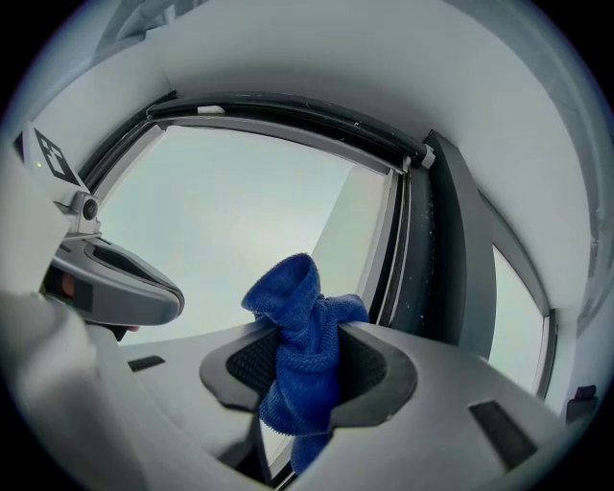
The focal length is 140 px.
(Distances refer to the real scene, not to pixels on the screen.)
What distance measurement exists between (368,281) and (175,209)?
1.183 feet

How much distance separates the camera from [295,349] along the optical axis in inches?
3.04

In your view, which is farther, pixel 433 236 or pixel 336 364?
pixel 433 236

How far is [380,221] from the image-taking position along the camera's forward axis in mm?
224

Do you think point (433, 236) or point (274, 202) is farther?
point (274, 202)

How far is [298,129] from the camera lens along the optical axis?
0.654 feet

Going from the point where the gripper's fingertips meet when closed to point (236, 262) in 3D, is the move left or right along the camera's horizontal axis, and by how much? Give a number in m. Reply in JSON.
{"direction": "left", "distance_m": 0.099}

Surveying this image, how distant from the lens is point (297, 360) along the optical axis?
2.89 inches

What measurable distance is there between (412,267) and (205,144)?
50.1 cm

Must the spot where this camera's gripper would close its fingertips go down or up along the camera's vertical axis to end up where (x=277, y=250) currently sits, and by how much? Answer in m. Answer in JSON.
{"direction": "up", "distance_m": 0.044}

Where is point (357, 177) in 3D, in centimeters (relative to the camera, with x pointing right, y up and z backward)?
(9.9, 13.6, -27.2)

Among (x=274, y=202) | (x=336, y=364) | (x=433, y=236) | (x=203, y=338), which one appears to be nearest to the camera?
(x=203, y=338)

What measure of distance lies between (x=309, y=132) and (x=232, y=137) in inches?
9.71

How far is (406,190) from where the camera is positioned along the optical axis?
174 mm

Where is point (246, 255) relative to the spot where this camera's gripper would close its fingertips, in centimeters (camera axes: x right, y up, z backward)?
(-8.5, 3.7, -9.8)

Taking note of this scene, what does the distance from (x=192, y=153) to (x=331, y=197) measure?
0.37 m

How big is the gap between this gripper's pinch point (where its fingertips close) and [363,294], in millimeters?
99

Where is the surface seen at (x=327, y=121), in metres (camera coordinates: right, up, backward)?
(0.031, 0.199, -0.191)

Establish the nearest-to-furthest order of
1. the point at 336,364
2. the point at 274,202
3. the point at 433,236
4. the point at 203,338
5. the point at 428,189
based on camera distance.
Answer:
the point at 203,338
the point at 336,364
the point at 433,236
the point at 428,189
the point at 274,202

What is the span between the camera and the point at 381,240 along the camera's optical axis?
19.1cm

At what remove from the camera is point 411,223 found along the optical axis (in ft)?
0.47

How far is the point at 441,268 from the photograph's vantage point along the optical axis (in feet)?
0.36

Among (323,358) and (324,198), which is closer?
(323,358)

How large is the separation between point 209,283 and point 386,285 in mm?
233

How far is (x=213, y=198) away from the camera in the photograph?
23.5 centimetres

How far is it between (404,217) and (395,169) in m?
0.09

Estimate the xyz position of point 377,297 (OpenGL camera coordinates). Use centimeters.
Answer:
(7.4, -5.7, -14.1)
